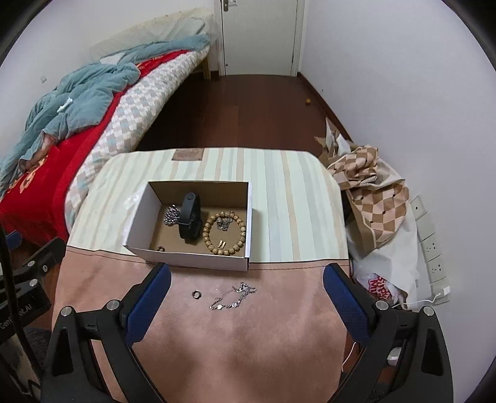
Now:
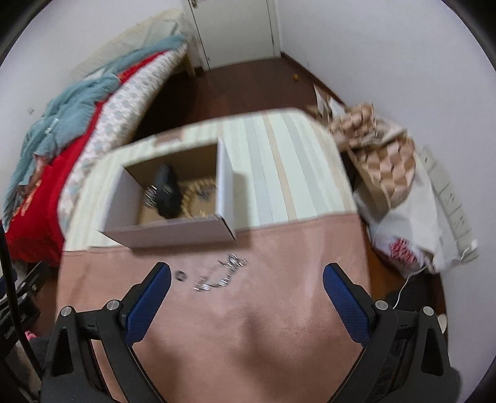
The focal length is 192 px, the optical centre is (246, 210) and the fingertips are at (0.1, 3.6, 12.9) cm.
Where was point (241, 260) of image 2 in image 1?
[251, 288]
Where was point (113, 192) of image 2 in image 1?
[137, 207]
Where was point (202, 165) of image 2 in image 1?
[227, 198]
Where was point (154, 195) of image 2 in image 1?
[175, 216]
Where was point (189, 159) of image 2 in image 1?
[217, 190]
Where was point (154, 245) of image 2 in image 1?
[171, 263]
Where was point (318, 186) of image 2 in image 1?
[321, 233]
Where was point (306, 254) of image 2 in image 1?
[304, 289]
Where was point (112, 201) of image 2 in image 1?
[134, 215]
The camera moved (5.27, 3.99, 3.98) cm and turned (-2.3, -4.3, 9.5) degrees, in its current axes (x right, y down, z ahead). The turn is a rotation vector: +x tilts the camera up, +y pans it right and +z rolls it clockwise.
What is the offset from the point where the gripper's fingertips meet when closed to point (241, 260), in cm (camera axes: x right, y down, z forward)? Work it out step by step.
Same point in image 1: (251, 288)
Lens distortion: small
Corrected for the turn = (251, 288) rotated by (2.3, 4.3, -9.5) degrees = (277, 277)
Disparity in x = 277 - 241 = 36 px
Pixels from centre = 277 - 246 = 31 px
Depth = (focal length * move right - pixels from centre * move ahead) / disparity = (192 * 5.27 - 31 * 3.98) / 36 = (1011.84 - 123.38) / 36 = 888.46 / 36 = 24.7 cm
Right of the camera ~ -0.7 cm
Down from the camera ~ 6.6 cm
Offset = (right, down, depth) - fingertips = (-0.7, 6.6, 24.7) - (0.1, 3.6, 12.9) = (-0.8, 3.0, 11.8) cm
Between the fingers? no
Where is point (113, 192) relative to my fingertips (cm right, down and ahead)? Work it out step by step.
Same point in image 1: (137, 207)
Lens distortion: too large to triangulate
Depth ~ 23.8 cm
Right of the camera ~ -20.2 cm
Down from the camera ~ -2.7 cm
Offset = (right, down, depth) - fingertips = (-20.2, -2.7, 23.8) - (0.1, 3.6, 12.9) = (-20.3, -6.3, 10.9) cm
Between the fingers? no
